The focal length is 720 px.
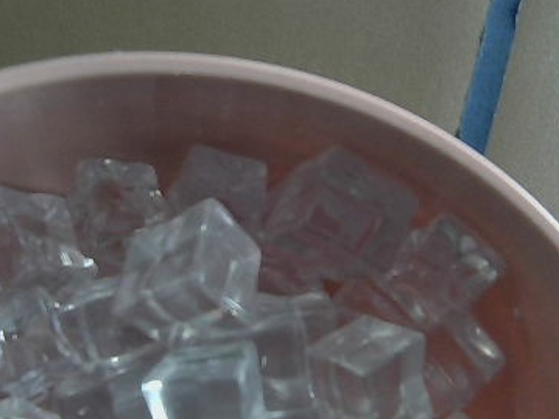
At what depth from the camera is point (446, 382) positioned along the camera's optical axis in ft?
0.573

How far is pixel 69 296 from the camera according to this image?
16.5 cm

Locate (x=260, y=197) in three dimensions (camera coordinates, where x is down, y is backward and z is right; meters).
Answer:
(-0.003, -0.169, -0.004)

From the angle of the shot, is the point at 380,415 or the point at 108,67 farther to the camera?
the point at 380,415

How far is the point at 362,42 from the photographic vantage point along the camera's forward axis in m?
0.222

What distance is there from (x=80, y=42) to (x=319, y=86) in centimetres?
11.7

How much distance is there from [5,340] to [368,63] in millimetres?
131

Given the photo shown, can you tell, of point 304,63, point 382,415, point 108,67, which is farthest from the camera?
point 304,63

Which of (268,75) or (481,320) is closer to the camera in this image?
(268,75)

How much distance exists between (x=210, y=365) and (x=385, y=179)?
53mm

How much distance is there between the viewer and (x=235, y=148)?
6.68 inches

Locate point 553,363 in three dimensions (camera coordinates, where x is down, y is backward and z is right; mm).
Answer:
(34, -159, 61)

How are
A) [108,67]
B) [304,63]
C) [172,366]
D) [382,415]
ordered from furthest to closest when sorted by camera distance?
[304,63] → [382,415] → [172,366] → [108,67]

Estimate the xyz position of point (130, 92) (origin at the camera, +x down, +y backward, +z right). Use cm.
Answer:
(-2.1, -12.9, -2.7)

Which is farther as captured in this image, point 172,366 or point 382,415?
point 382,415

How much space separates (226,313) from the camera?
0.496ft

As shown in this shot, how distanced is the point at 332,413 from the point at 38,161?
0.088 meters

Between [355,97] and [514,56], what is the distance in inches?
4.91

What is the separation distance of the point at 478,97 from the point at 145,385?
14.3cm

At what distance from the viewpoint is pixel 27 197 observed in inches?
6.71

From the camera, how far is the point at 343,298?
17.1cm

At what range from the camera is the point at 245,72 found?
11.9 centimetres

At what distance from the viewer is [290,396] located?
0.162 meters
